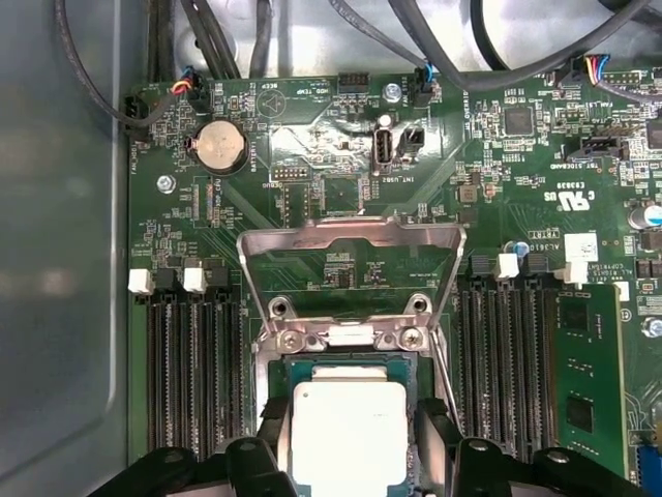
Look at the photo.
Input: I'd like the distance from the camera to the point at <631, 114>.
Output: 0.168 m.
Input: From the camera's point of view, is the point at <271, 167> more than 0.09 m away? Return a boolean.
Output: true
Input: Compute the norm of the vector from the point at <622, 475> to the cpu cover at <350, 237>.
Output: Around 0.119 m, point to point.
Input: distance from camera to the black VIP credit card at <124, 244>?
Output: This photo doesn't show any black VIP credit card.
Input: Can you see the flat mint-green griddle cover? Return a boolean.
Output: false
